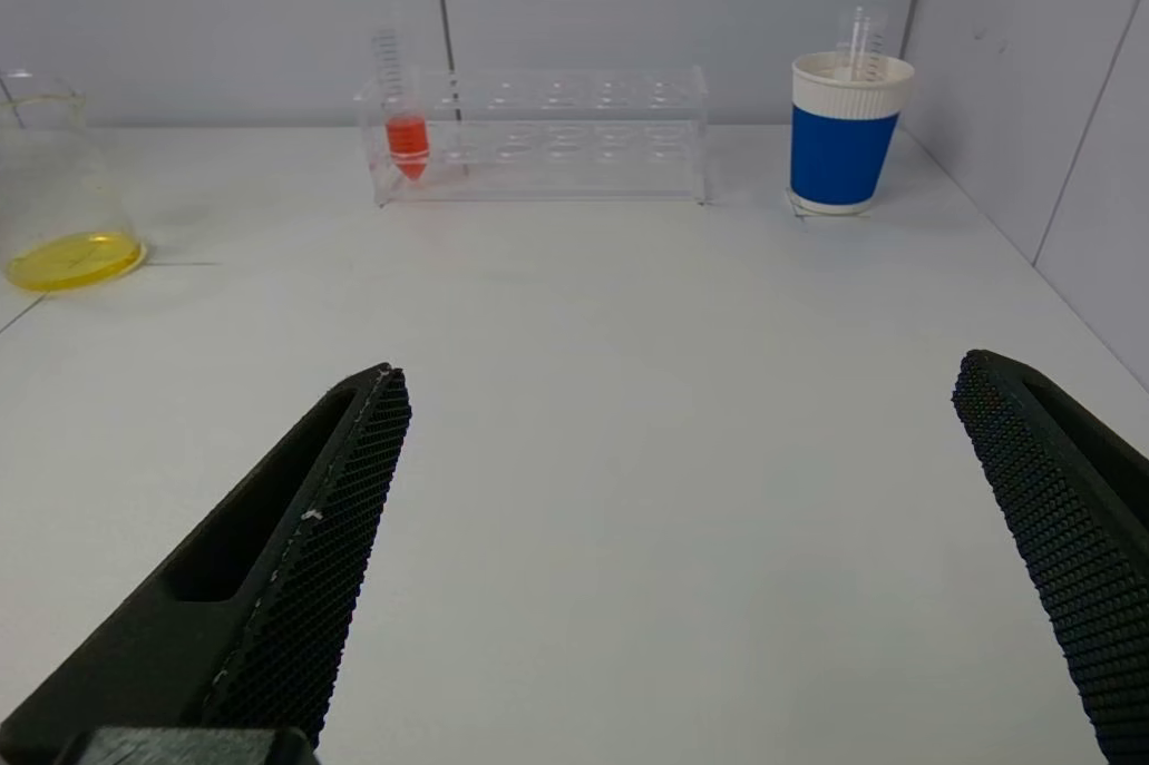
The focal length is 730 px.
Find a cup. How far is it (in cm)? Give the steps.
Location: (846, 109)
Edges: (850, 213), (852, 81)
Size in pixels = sqrt((852 - 850)^2 + (213 - 81)^2) = 132 px
True size: about 8.7 cm
Depth = focal length * true size / size in pixels = 730 * 8.7 / 132 = 48.1 cm
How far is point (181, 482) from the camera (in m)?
0.302
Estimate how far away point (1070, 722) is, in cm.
22.1
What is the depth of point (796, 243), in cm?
47.0
